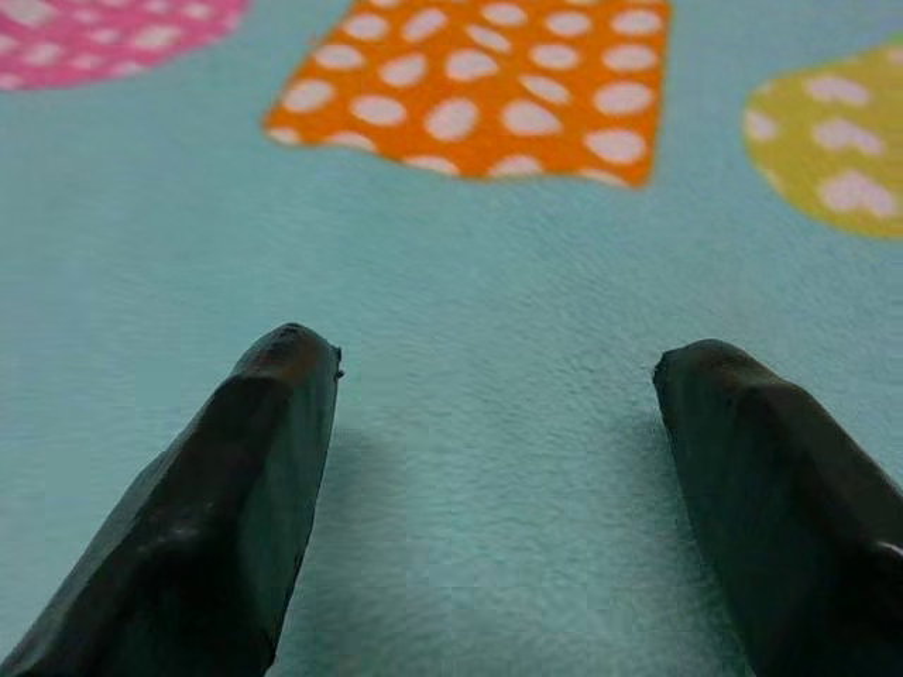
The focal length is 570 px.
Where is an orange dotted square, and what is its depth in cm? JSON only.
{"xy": [480, 86], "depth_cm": 20.6}
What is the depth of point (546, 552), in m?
0.107
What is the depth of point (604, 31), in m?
0.232
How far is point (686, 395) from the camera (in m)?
0.094
